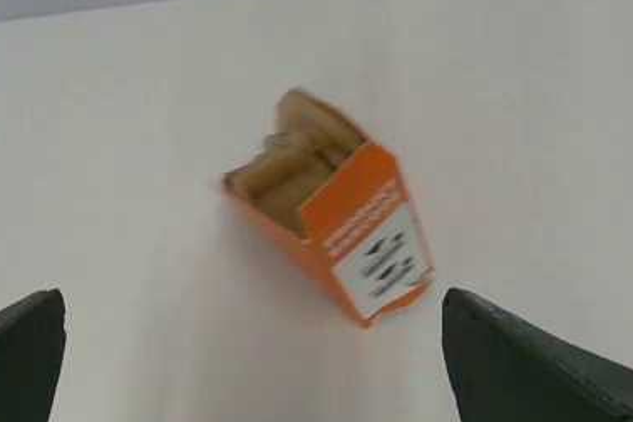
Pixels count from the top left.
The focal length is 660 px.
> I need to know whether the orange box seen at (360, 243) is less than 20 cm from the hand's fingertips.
Yes
